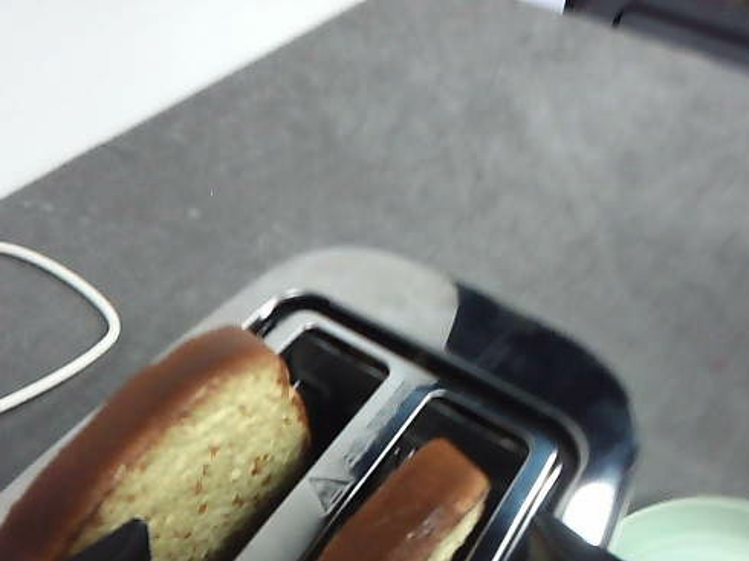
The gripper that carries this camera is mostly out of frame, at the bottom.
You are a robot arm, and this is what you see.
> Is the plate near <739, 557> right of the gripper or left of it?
right
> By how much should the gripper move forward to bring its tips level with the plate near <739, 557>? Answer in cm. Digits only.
23.3
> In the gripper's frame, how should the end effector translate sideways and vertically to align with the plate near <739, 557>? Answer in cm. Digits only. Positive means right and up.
(22.8, -17.2)
